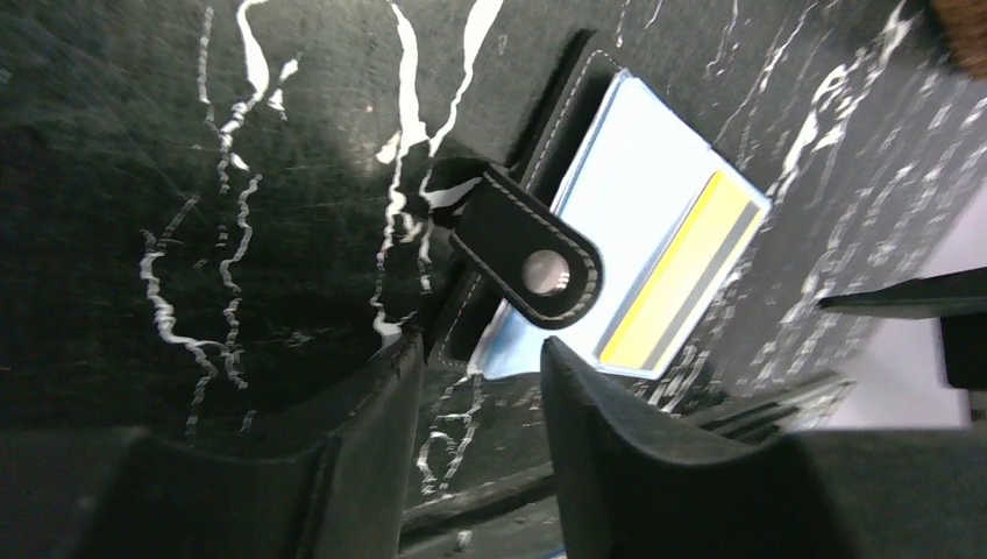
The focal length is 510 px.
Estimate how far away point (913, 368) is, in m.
0.635
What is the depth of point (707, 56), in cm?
16.3
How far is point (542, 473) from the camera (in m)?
0.066
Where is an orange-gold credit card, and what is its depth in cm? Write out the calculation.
Position in the image: (717, 227)
Edge pixels: (624, 368), (747, 184)
Apparent size = sqrt((747 - 624)**2 + (368 - 184)**2) = 221 px
Real size ~ 9.1 cm
Depth = focal length * real size / apparent size = 510 * 9.1 / 221 = 21.0 cm
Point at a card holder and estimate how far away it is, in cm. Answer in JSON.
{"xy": [516, 192], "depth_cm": 12.0}
